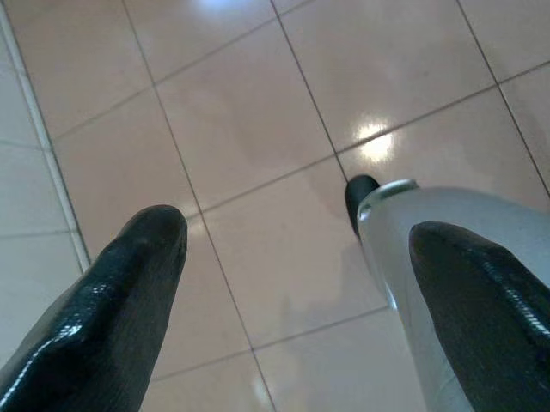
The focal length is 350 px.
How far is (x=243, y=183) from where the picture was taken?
0.703m

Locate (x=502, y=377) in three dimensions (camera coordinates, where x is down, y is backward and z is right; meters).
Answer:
(0.032, -0.064, 0.041)

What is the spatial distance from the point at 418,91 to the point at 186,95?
0.462m

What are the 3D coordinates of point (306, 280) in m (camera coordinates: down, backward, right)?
(0.145, -0.669, 0.054)

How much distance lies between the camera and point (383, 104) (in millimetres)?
633

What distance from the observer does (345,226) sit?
25.69 inches

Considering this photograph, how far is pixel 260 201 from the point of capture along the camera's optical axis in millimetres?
696

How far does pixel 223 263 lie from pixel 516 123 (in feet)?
1.927

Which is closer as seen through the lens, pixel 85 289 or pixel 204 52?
pixel 85 289

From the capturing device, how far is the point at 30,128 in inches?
29.82

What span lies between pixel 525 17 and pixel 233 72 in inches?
20.47

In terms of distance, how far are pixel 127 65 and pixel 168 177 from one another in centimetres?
27.8

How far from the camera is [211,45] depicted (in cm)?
72.8

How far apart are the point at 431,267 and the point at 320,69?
0.639 meters

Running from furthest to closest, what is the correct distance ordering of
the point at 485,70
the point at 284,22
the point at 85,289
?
the point at 284,22 > the point at 485,70 > the point at 85,289

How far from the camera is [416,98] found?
61.7 cm

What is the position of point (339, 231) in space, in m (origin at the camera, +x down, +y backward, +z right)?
(0.050, -0.656, 0.114)

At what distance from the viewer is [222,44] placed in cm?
72.2

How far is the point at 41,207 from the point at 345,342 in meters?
0.669

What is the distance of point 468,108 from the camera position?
1.943 feet

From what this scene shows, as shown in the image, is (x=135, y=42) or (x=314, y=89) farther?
(x=135, y=42)

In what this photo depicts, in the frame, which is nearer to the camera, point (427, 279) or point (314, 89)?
point (427, 279)

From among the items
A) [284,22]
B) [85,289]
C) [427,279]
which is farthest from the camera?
[284,22]
